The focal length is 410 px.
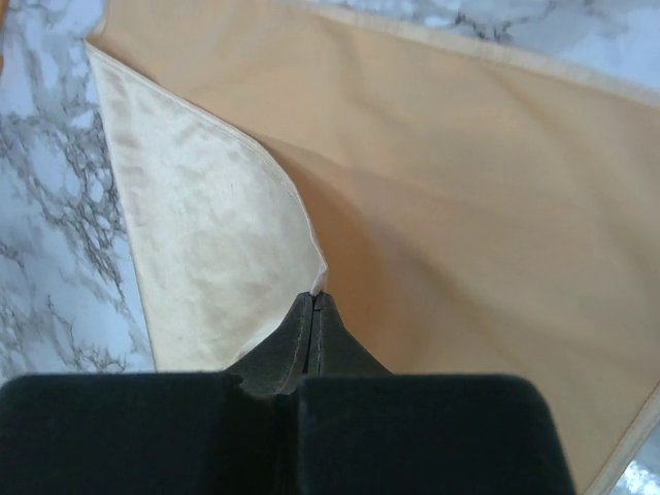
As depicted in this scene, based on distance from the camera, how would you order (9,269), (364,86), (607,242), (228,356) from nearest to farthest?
(607,242)
(364,86)
(228,356)
(9,269)

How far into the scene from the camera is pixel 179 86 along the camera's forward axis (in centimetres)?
32.0

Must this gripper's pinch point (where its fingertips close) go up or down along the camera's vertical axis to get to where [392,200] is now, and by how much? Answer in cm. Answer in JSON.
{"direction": "up", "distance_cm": 4.8}

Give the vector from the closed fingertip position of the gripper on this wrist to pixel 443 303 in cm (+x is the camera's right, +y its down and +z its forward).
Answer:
(6.7, 1.0, 7.2)

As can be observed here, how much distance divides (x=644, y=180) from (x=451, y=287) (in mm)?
98

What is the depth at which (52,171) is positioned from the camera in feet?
1.40

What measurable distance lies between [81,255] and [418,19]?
14.64 inches

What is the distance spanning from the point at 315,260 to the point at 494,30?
0.16 m

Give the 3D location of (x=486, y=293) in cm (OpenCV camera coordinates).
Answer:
(8.0, 2.3, 21.0)

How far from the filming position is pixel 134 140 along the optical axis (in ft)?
1.13

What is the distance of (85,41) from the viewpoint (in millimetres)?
386

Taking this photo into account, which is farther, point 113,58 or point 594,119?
point 113,58

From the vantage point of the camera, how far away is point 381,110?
23.5 centimetres

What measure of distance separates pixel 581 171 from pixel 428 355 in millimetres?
120

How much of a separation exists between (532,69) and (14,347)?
59.7 centimetres

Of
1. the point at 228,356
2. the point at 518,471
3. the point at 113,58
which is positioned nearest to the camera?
the point at 518,471

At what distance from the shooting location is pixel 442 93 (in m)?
0.22

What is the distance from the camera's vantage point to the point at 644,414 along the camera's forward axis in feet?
0.58

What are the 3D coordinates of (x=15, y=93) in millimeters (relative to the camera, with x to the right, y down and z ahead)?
(-364, -179, 459)

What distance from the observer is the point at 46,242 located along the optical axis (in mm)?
436

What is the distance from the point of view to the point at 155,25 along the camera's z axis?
33.3 centimetres

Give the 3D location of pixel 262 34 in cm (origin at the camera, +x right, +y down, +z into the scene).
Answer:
(-4.8, -14.8, 27.7)

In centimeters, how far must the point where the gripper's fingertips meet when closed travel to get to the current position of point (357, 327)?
10.5

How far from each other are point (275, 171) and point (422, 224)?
0.347ft

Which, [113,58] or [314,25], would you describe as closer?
[314,25]

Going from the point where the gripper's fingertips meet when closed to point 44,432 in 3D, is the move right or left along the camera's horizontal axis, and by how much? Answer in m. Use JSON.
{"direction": "left", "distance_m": 0.016}

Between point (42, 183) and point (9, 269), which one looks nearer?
point (42, 183)
